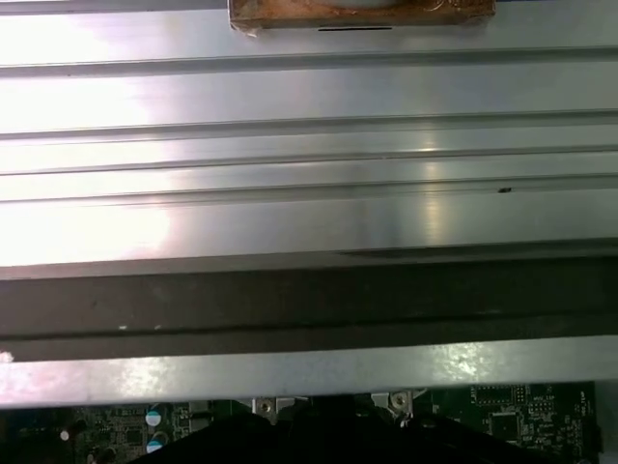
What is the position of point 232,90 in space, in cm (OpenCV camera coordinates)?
(-4.5, -8.8, 23.1)

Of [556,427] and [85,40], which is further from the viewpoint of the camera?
[85,40]

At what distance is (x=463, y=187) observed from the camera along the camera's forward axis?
0.240 metres

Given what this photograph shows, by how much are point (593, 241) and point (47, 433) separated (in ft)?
1.101

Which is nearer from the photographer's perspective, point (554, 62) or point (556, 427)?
point (556, 427)

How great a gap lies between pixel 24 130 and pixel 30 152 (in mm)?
13

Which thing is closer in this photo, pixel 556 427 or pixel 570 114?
pixel 556 427

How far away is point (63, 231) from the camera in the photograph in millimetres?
234

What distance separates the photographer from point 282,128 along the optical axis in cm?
23.4

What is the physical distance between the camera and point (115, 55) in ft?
0.747

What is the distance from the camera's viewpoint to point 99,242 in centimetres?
23.5

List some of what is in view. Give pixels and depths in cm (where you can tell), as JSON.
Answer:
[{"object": "dark case wall", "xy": [309, 301]}, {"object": "ribbed aluminium tabletop", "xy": [309, 97], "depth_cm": 23.3}]

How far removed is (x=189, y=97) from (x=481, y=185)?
7.41 inches

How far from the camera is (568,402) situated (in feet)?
0.673

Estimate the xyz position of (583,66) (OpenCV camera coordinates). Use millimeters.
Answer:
(174, -107, 238)

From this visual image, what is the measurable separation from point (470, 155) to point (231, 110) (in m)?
0.151

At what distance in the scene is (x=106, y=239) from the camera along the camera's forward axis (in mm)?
235

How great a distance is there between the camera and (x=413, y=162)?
0.239m
